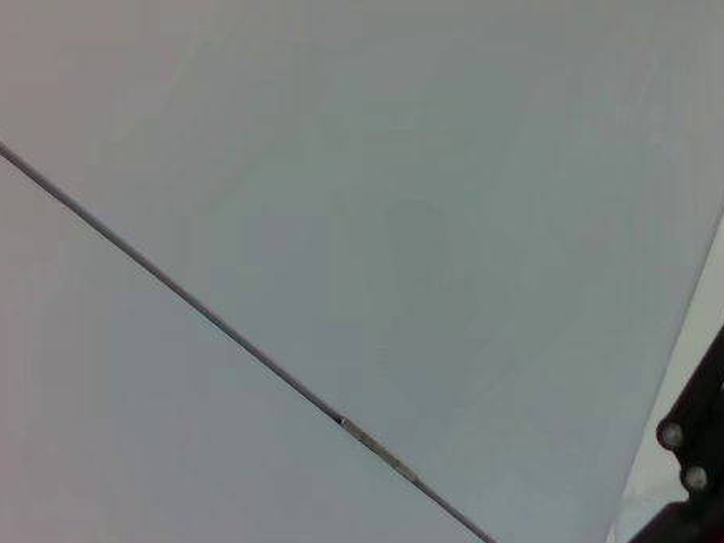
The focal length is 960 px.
From the viewpoint of this photo, the surface at (268, 521) is 15.4 in away.
The surface at (68, 228) sits 14.3 in from the camera.
Of the surface at (352, 136) and the surface at (182, 387), the one sitting further away is the surface at (352, 136).
